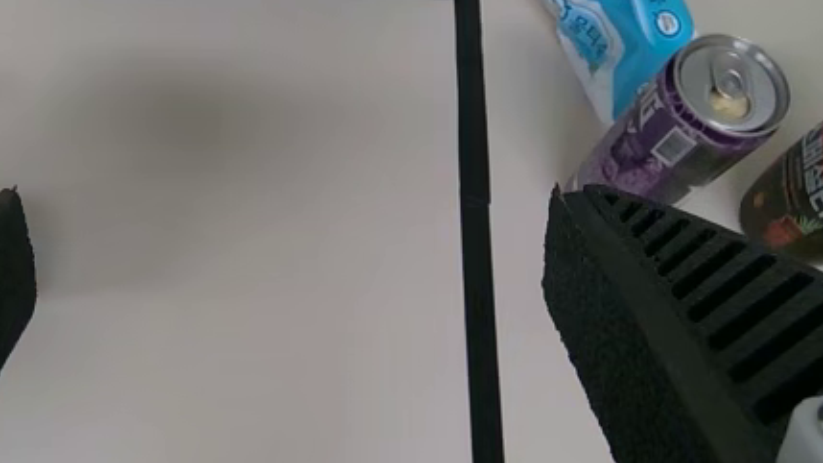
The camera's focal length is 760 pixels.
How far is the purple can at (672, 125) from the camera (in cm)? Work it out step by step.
Real span ≈ 5.4 cm
Edge pixels: (638, 92), (720, 173)
Span in pixels = √((720 - 638)² + (173 - 92)²) = 115 px
Distance from the camera = focal length × real span / span in pixels = 760 × 5.4 / 115 = 35.7 cm
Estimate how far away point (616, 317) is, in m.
0.088
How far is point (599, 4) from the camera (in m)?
0.481
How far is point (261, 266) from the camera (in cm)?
44.1
